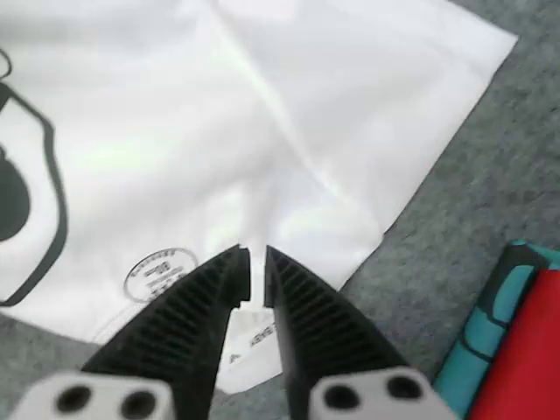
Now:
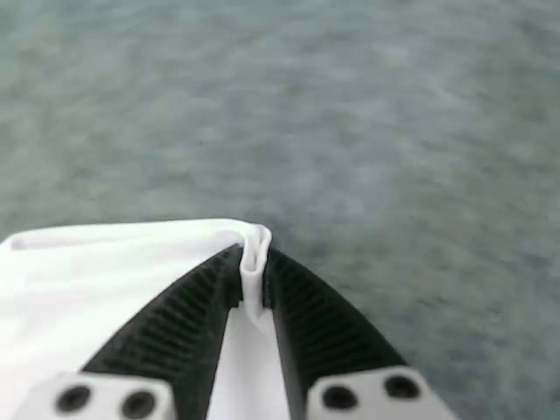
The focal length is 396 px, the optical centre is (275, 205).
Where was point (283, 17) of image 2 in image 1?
out of view
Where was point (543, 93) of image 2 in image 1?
out of view
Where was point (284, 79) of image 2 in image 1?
out of view
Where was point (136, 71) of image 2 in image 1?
out of view
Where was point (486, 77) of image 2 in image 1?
out of view
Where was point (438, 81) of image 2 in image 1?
out of view
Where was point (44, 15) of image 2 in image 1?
out of view
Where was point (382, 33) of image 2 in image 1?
out of view
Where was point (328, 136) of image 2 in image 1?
out of view
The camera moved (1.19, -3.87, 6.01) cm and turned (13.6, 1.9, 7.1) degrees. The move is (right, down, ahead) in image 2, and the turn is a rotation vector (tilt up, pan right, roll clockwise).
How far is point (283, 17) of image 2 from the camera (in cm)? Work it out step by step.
In image 1: out of view, so can't triangulate
Estimated depth ≈ 12.1 cm
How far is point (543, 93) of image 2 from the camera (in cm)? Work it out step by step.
In image 1: out of view, so can't triangulate
Estimated depth ≈ 13.0 cm
